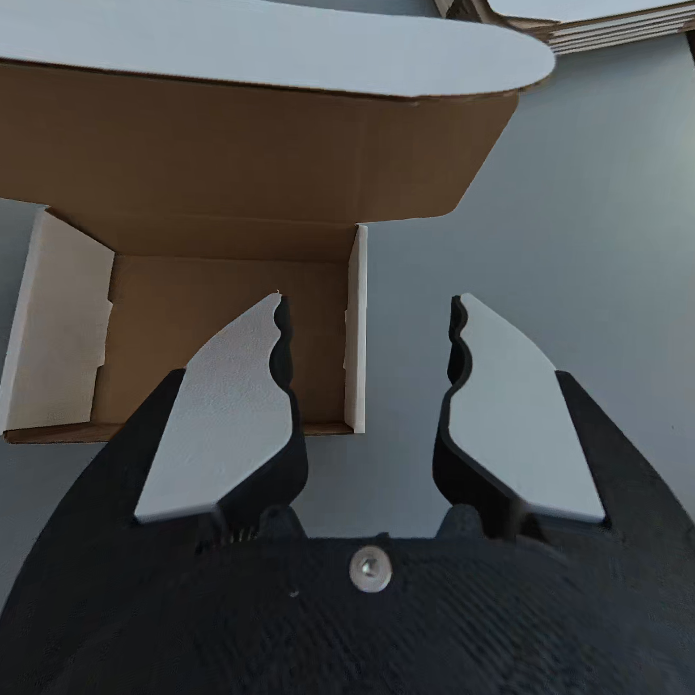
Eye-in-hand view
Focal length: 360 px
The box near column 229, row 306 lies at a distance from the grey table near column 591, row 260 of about 25.1 centimetres.
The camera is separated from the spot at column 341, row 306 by 22.9 centimetres.
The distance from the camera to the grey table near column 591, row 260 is 24.2 centimetres.
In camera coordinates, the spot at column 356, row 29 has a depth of 7.4 centimetres.
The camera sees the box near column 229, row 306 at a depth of 22.6 centimetres.
